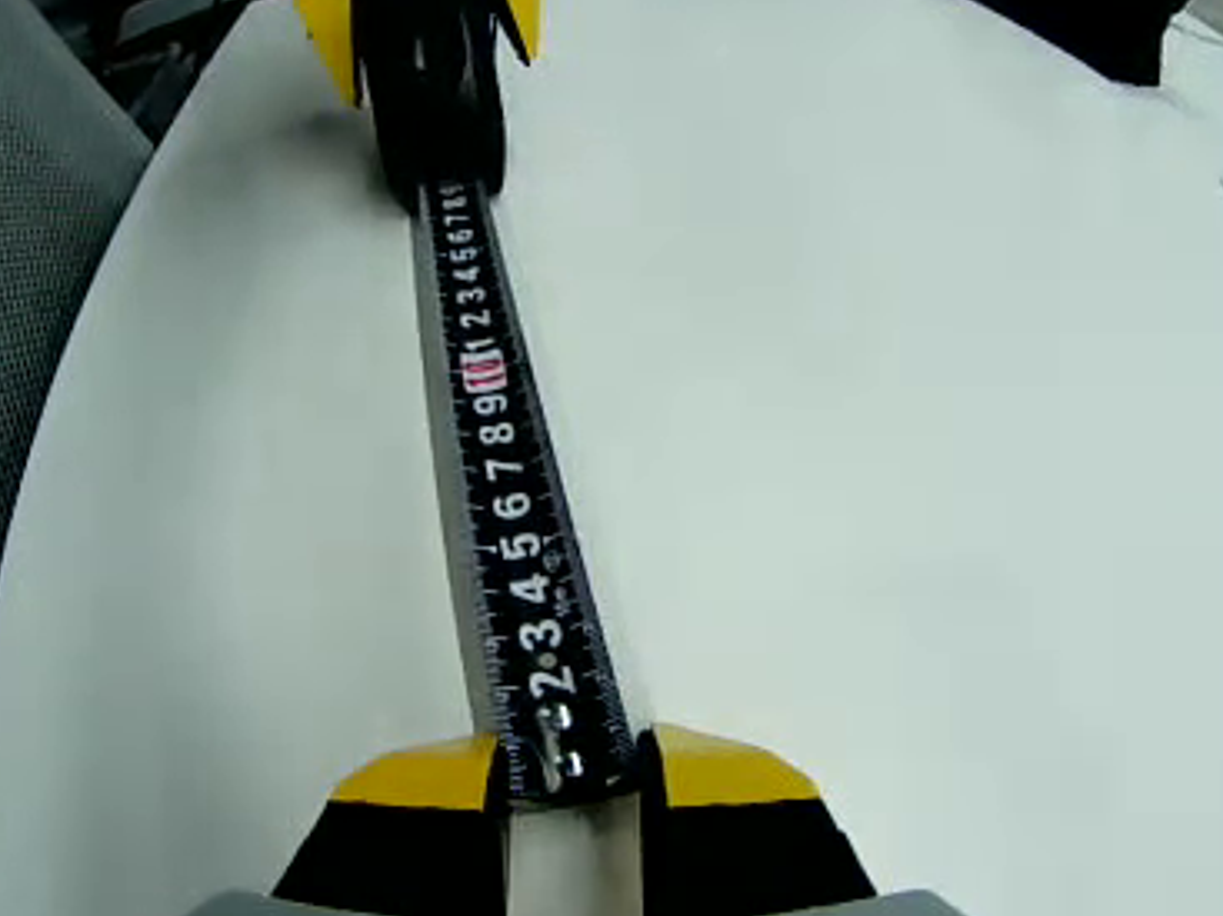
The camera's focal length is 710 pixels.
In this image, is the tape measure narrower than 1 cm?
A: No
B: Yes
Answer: A
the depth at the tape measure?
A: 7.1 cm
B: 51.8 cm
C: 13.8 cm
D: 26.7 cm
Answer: C
